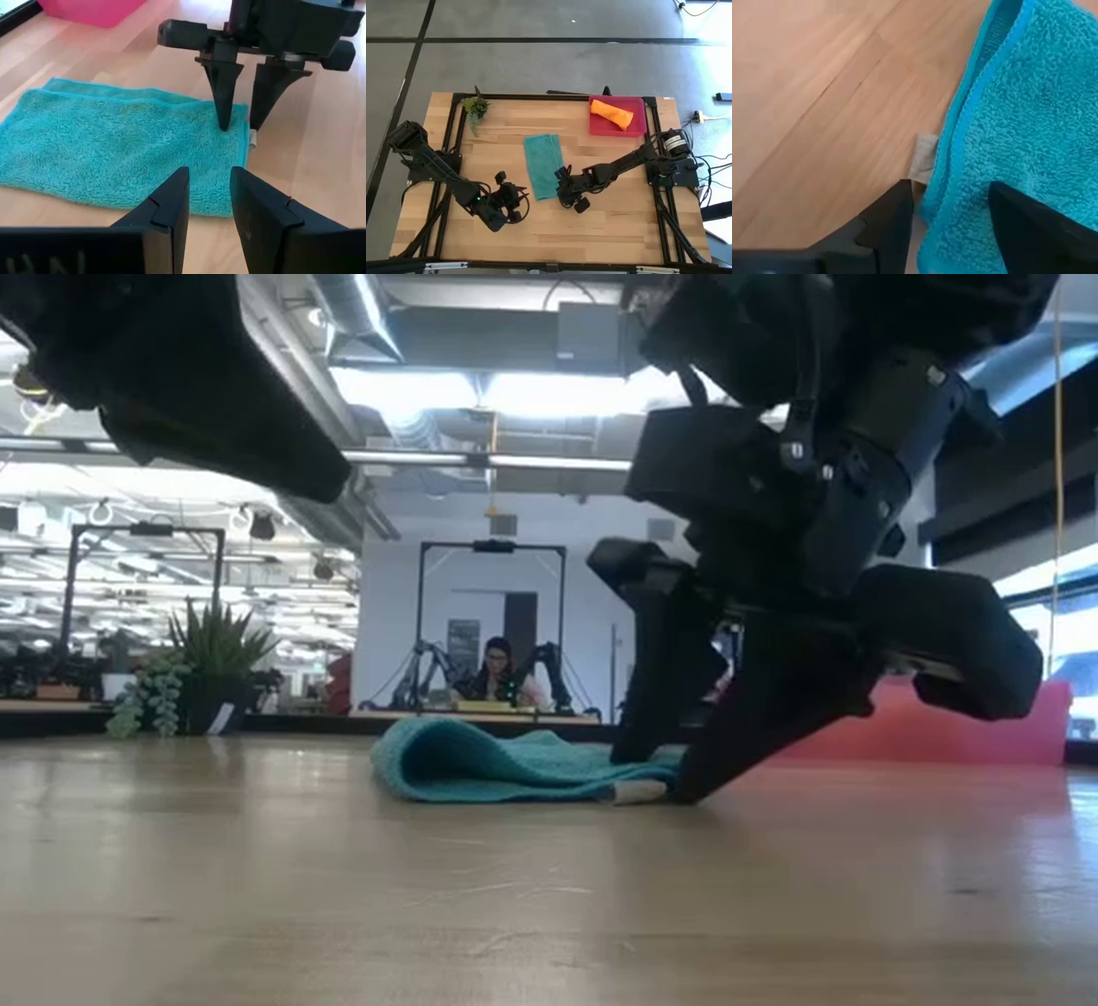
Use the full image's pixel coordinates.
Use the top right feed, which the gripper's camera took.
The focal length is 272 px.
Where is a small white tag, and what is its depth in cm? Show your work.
Pixel: (924, 159)
Edge pixels: (918, 182), (927, 133)
Size in pixels = sqrt((927 - 918)**2 + (182 - 133)**2) = 50 px
Actual size ~ 1.9 cm
Distance = focal length * actual size / size in pixels = 272 * 1.9 / 50 = 10.3 cm
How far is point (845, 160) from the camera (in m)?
0.096
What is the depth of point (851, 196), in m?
0.096
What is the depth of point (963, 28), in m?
0.114
